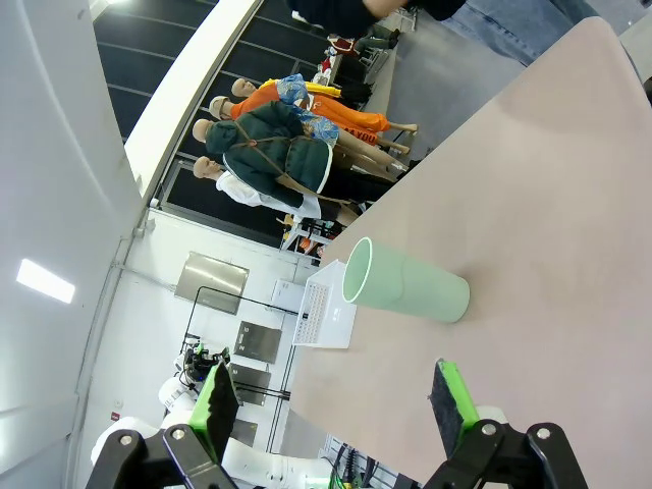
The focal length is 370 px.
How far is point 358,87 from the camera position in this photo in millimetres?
4893

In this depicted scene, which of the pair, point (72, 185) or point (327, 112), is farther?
point (327, 112)

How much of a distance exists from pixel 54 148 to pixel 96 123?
1.653 ft

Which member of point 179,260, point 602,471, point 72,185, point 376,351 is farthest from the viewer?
point 179,260

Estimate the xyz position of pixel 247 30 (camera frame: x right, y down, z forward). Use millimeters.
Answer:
(-1282, -3608, 4972)

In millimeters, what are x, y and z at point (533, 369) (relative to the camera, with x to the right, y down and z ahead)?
(212, 114, 331)

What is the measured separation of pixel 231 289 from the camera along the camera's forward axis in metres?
4.143

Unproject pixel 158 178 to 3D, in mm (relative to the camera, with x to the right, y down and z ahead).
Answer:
(-2045, -962, 4068)

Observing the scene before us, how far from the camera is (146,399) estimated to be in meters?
3.518

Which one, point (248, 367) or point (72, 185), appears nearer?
point (72, 185)

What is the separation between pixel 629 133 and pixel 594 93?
8.6 centimetres

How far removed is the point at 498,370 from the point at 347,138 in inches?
90.50

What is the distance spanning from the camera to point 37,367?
2.154m

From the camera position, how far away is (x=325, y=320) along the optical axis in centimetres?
106.3

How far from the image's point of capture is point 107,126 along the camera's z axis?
7.674ft

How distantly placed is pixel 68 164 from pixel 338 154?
1853 millimetres

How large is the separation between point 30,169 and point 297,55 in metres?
4.618

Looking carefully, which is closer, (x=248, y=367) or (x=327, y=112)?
(x=327, y=112)

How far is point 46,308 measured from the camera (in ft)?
7.233

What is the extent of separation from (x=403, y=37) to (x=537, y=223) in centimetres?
504.4

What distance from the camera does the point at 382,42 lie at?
14.801ft

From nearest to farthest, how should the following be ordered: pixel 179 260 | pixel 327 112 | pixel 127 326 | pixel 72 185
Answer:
1. pixel 72 185
2. pixel 327 112
3. pixel 127 326
4. pixel 179 260

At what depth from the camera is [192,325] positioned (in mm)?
3908
